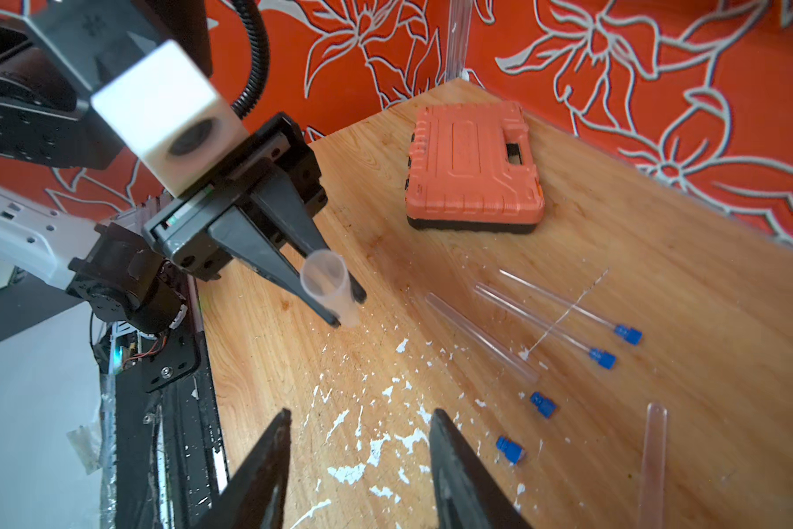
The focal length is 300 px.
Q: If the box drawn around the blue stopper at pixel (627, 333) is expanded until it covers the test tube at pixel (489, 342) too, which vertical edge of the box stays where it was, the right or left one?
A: right
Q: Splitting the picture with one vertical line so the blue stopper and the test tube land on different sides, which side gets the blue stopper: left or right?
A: right
